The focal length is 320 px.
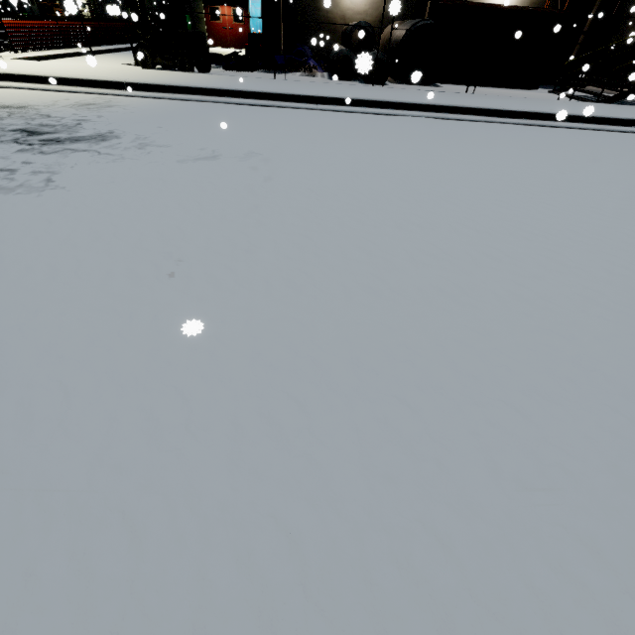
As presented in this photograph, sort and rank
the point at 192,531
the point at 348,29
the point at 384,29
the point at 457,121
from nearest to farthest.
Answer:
the point at 192,531 < the point at 457,121 < the point at 348,29 < the point at 384,29

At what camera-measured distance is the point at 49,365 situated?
6.21ft

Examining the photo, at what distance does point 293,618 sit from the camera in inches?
44.9

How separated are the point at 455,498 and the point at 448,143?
22.8 feet

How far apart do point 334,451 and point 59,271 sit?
2591mm

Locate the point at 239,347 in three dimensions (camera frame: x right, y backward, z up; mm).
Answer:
(-509, -2074, -198)

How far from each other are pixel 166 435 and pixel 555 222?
4607mm

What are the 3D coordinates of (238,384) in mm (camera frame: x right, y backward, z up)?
(-463, -1864, -393)

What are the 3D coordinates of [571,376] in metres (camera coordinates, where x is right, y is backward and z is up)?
(1.65, -2.06, -0.38)

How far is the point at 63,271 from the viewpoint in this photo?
2549 mm

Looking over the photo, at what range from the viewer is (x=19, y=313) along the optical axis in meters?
2.18

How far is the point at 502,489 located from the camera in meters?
1.52

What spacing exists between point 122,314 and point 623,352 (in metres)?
3.56

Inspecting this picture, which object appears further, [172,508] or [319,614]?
[172,508]

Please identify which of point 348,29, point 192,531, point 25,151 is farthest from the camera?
point 348,29

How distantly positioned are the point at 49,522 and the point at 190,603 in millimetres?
693

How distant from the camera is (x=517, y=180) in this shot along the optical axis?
4969mm

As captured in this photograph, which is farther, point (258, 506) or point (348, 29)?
point (348, 29)

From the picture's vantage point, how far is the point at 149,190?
151 inches

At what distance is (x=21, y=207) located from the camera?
131 inches

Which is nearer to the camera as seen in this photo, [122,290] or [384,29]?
[122,290]

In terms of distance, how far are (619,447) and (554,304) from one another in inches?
49.9

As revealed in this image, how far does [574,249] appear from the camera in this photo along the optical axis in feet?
11.0
